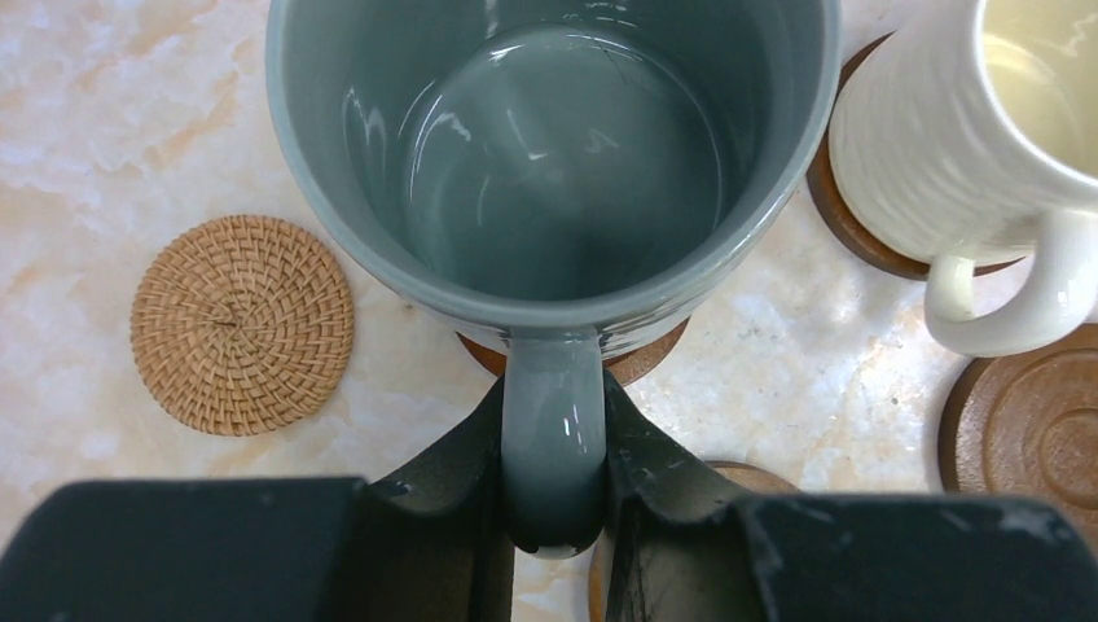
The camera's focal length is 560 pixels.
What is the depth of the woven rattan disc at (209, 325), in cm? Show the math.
True size: about 10.0 cm
Opposite edges: (131, 325), (352, 325)
Size in pixels = 352 - 131 = 221 px
Depth = focal length * true size / size in pixels = 560 * 10.0 / 221 = 25.3 cm
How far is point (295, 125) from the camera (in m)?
0.097
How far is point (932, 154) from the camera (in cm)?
17.4
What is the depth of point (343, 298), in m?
0.243
